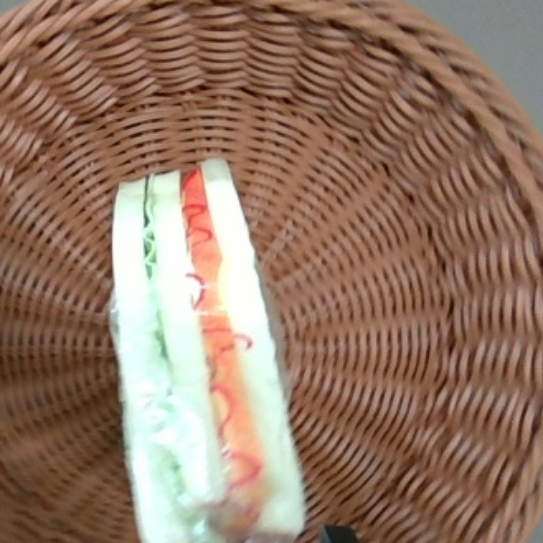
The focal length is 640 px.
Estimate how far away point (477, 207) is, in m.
0.256
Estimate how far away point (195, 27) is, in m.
0.239
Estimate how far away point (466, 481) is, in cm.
27.2
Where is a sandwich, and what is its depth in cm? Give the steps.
Pixel: (198, 373)
Opposite edges: (120, 390), (280, 363)
Size in pixels = √((280 − 120)² + (390 − 363)²) = 162 px
Real size ≈ 5.1 cm
Depth = focal length × real size / size in pixels = 640 × 5.1 / 162 = 20.1 cm
